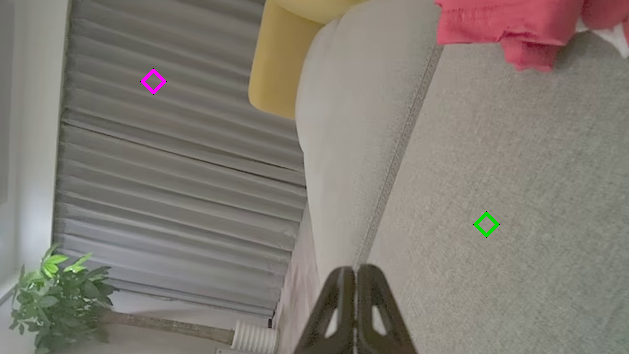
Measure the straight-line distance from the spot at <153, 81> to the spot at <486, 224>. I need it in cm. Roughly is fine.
About 372 cm.
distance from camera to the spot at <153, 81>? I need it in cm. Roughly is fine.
Somewhere near 362 cm.
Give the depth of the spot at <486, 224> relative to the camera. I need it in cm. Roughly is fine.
Estimated at 22 cm.
